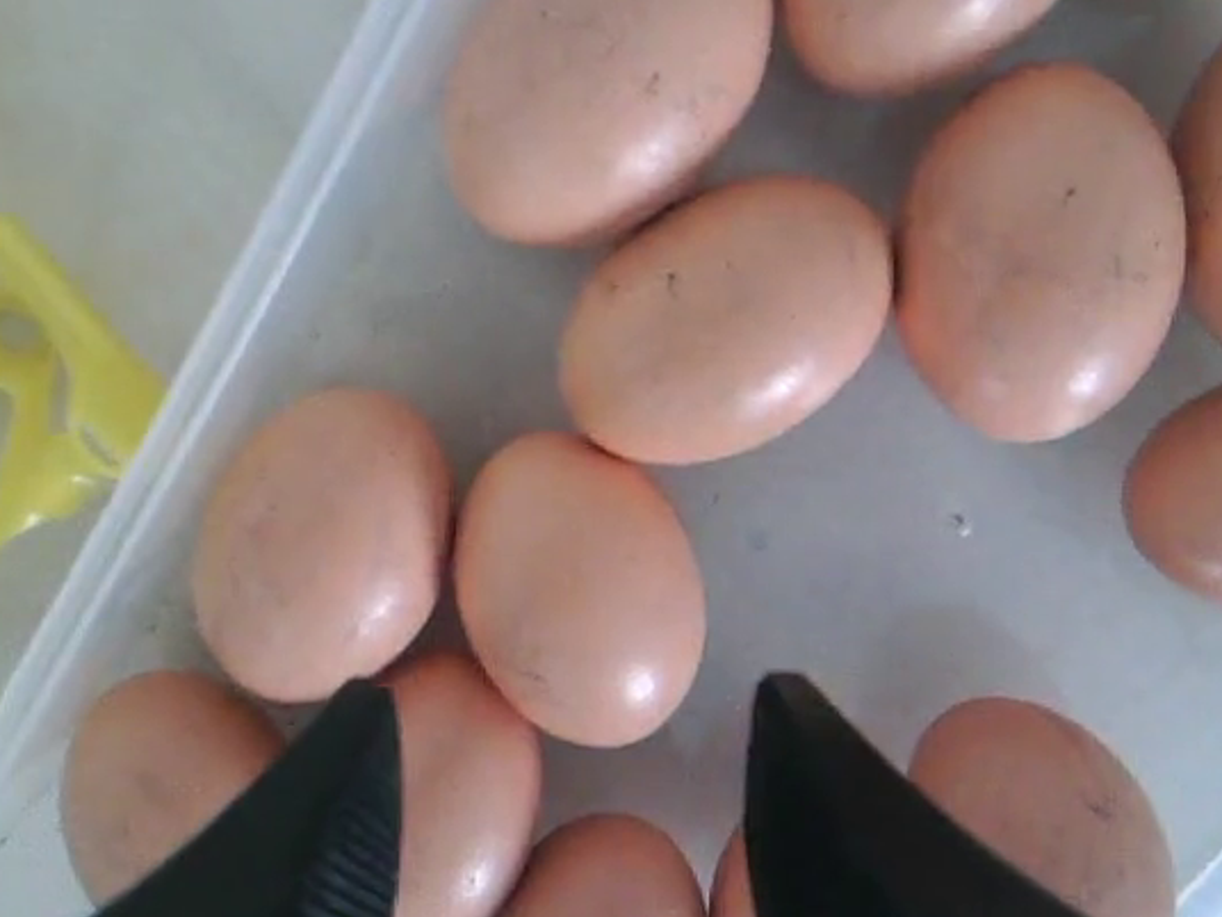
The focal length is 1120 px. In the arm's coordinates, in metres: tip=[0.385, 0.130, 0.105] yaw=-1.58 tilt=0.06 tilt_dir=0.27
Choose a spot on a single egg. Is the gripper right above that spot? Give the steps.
Single egg: pixel (580, 589)
Where the gripper would land: (580, 555)
Gap right in the image ~ 0.000 m
Gap up in the image ~ -0.005 m
Image right, in the arm's axes = (cos(yaw), sin(yaw)) = (cos(-1.58), sin(-1.58)) = (-0.009, -1.000)
Image up, in the arm's axes = (-sin(yaw), cos(yaw)) = (1.000, -0.009)
Move = gap right * image right + gap up * image up = 0.000 * (-0.009, -1.000) + (-0.005) * (1.000, -0.009) = (-0.005, 0.000) m
New position = tip + move = (0.385, 0.130) + (-0.005, 0.000) = (0.380, 0.130) m
Length of the move = sqrt((-0.005)**2 + 0.000**2) = 0.005 m
Lined up (within 0.02 m)? 0.005 < 0.02, so yes
